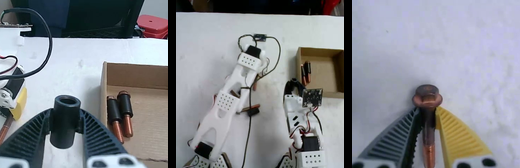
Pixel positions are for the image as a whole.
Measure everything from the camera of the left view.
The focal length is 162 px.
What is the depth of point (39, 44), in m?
0.46
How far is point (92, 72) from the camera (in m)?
0.35
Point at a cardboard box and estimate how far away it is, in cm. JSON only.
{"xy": [139, 74], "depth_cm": 28.9}
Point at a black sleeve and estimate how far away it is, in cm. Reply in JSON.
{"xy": [64, 127], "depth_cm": 12.8}
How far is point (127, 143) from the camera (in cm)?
23.1
